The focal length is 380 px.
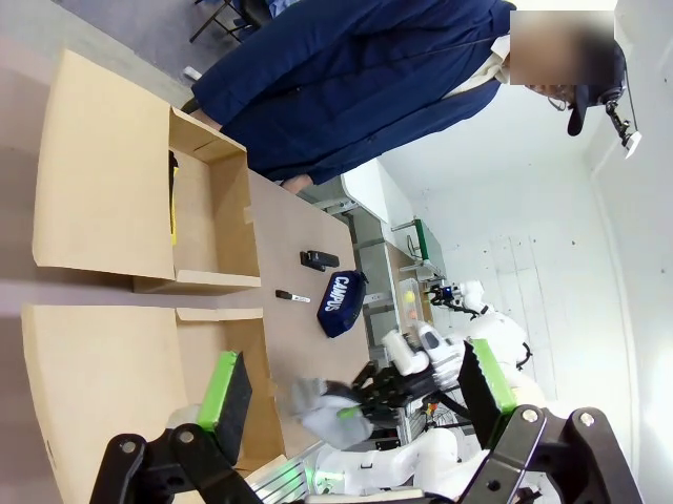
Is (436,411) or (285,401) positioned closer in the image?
(285,401)

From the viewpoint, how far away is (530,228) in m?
3.261

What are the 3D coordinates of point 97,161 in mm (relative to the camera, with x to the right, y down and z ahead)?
(-251, -101, 337)

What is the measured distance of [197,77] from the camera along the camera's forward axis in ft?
5.764

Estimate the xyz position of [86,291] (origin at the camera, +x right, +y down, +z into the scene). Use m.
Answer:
(-0.297, 0.040, 0.384)

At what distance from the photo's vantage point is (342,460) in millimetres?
989

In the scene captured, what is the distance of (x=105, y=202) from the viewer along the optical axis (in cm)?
34.2

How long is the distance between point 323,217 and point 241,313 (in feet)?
1.925

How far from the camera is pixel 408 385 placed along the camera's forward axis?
0.586 meters

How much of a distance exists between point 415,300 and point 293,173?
4.326ft

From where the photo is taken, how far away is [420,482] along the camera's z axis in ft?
2.754

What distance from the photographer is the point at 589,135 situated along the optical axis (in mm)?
2876

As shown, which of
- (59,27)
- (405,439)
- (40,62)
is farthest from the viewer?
(405,439)

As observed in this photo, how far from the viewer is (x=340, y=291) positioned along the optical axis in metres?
1.020

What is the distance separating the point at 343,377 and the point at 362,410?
388mm

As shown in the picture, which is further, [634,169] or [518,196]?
[518,196]

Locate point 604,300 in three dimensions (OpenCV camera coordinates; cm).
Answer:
(246.9, 40.0, 290.4)

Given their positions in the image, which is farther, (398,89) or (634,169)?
(634,169)

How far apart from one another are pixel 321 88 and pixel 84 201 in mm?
512

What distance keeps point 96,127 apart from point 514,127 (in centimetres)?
323.6

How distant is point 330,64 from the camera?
658mm

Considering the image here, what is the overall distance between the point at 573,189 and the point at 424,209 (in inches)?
60.10

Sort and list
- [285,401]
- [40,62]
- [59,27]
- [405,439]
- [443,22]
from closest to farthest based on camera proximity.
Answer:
[40,62]
[443,22]
[285,401]
[59,27]
[405,439]
